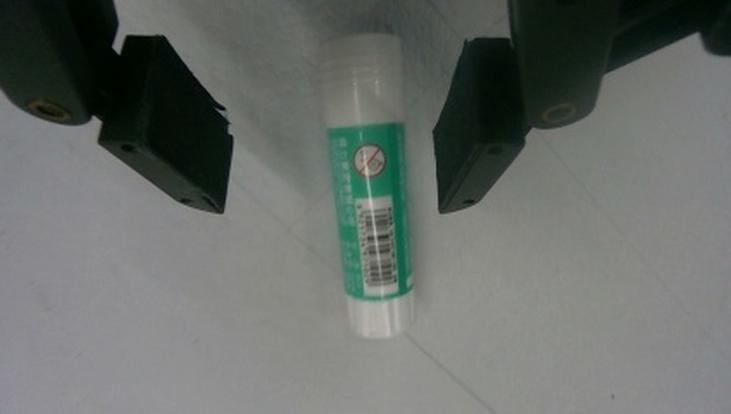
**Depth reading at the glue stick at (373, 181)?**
~112mm

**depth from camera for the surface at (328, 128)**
~115mm

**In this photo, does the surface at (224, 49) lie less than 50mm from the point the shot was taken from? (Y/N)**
N

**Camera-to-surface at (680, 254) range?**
~152mm

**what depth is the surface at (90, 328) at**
~143mm

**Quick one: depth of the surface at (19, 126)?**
~126mm

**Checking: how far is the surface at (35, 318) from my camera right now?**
~141mm

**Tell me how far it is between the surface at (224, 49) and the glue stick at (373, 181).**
~68mm

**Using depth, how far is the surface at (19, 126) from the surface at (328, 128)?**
~107mm

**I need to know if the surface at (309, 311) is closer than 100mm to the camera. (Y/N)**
N

